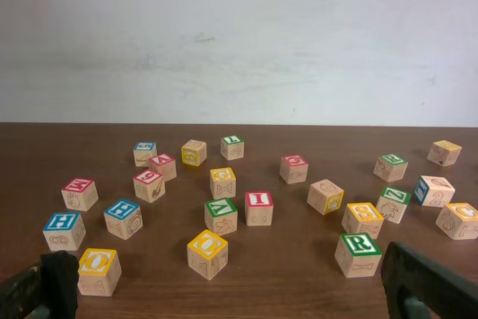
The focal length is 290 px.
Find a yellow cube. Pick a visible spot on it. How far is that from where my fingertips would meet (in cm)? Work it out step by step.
Where the fingertips would meet: pixel (218, 265), depth ~ 9.5 cm
Yellow cube: pixel (222, 176), depth ~ 39.7 cm
Forward = object depth - fingertip depth = 39.7 - 9.5 = 30.2 cm
Right of the fingertips ~ 0.3 cm
Down from the fingertips ~ -1.4 cm
Straight-line distance = sqrt(forward**2 + right**2 + down**2) = sqrt(30.2**2 + 0.3**2 + (-1.4)**2) = 30.2 cm
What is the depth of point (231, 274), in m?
0.298
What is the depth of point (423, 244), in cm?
33.2
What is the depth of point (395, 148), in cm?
54.1
